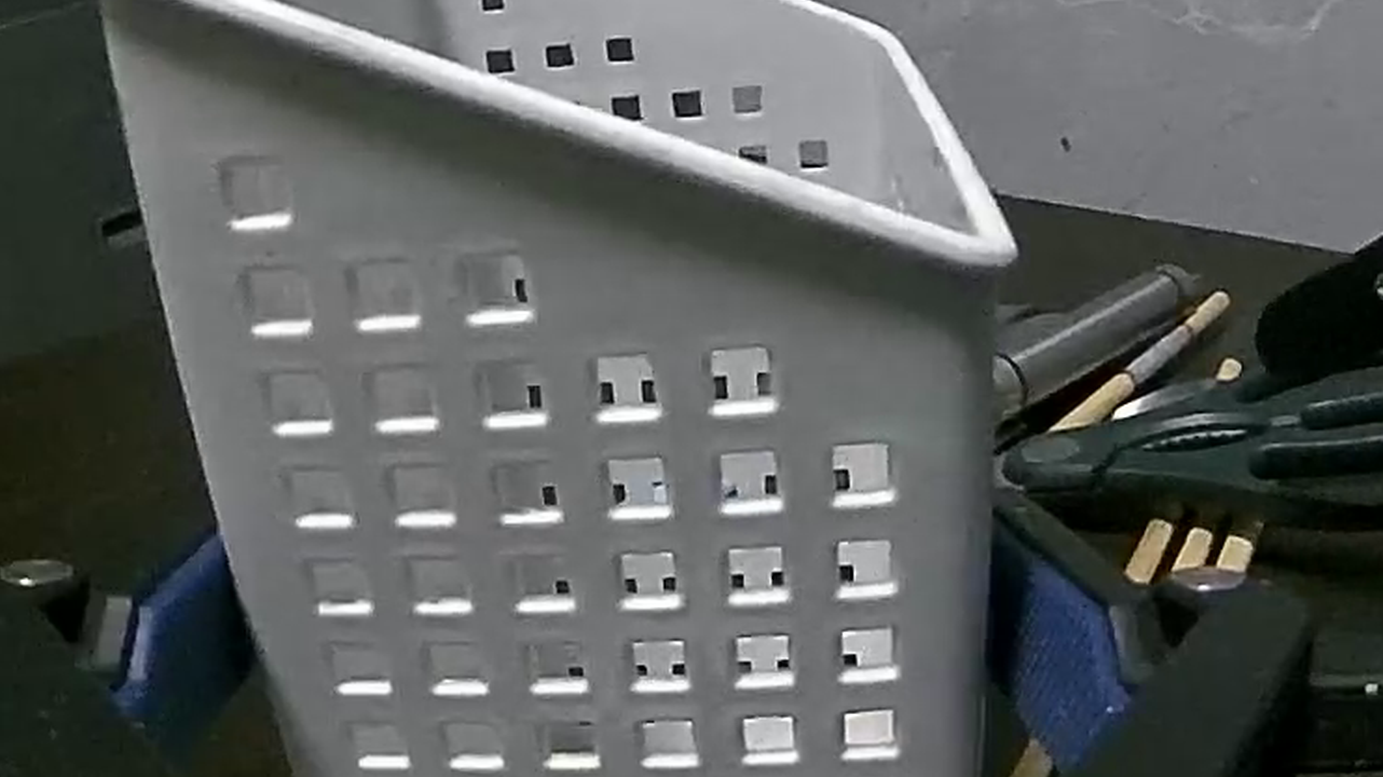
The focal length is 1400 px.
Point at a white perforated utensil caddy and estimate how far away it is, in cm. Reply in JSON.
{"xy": [573, 271], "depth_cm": 10.9}
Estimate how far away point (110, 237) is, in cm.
115.2
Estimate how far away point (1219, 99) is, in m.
0.514
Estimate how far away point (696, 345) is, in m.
0.110
